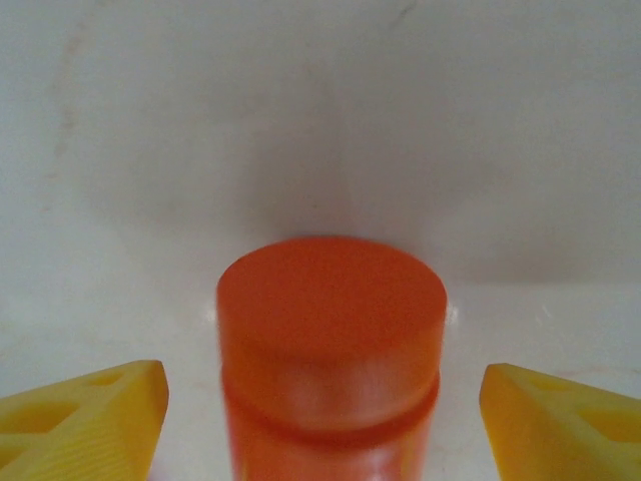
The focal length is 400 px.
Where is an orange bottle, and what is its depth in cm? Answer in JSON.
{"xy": [333, 321], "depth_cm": 8.2}
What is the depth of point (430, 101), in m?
0.09
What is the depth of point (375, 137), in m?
0.10
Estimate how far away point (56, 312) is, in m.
0.14
